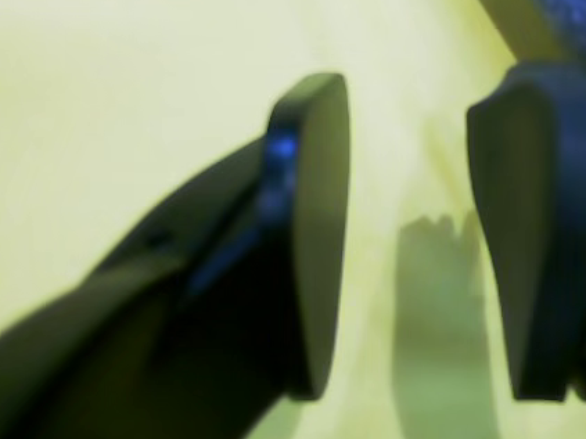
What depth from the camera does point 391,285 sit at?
152 mm

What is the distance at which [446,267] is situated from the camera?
0.499 feet

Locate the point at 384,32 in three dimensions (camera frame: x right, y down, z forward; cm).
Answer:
(1.9, -3.9, 15.4)

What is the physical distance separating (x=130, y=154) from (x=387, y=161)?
49 mm

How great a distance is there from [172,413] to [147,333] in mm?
11

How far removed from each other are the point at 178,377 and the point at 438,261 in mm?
81

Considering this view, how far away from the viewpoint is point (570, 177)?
79 mm

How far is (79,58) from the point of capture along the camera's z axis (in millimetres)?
152

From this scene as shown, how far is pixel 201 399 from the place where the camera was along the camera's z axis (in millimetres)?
88

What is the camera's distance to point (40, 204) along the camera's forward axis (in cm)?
15.1

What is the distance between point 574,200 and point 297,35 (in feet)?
0.288

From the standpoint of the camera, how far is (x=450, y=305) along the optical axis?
0.152 m

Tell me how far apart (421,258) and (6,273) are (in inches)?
3.00

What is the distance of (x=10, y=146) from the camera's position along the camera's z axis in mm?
151

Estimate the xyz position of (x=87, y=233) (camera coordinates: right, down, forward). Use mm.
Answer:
(-36, 2, 151)

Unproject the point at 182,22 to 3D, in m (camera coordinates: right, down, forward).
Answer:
(-0.021, -0.039, 0.153)

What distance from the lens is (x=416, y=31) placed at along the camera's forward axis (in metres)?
0.154

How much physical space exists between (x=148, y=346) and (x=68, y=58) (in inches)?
3.56
